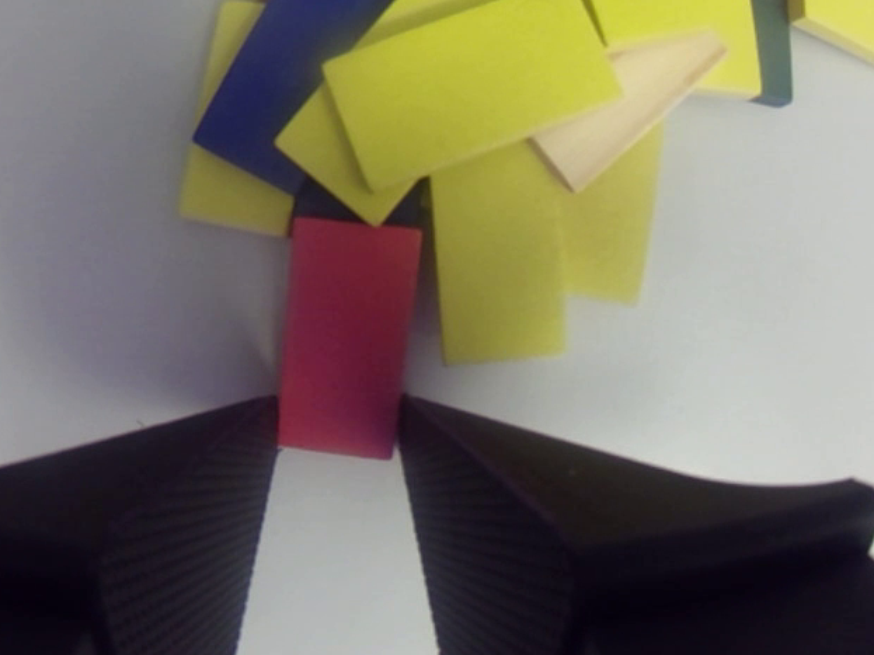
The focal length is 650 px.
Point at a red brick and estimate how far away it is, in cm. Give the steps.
Position in the image: (347, 330)
Opposite edges: (282, 331), (407, 344)
Apparent span = √((407 − 282)² + (344 − 331)²) = 126 px
True span ≈ 2.4 cm
Distance = focal length × true span / apparent span = 650 × 2.4 / 126 = 12.4 cm
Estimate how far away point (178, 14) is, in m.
0.120
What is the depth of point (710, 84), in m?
0.099
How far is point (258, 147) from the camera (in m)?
0.108
